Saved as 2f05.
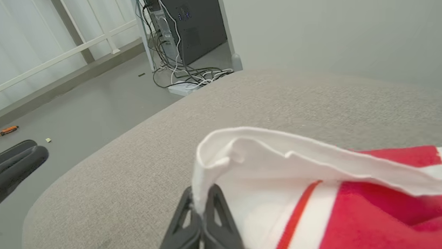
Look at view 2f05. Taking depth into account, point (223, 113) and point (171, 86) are 1.30 m apart.
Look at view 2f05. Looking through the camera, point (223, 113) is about 0.39 m away.
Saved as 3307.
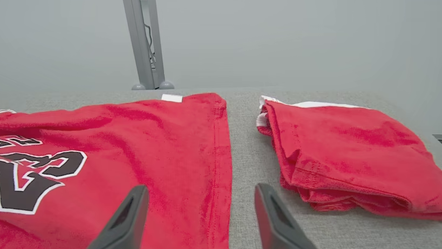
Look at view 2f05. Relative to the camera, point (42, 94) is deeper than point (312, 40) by 1.18 m.
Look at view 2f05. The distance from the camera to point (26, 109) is 1.91 m.
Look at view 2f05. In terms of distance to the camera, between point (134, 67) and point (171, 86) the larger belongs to point (134, 67).
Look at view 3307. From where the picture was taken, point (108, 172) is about 0.22 m away.
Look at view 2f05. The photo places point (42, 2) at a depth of 1.87 m.
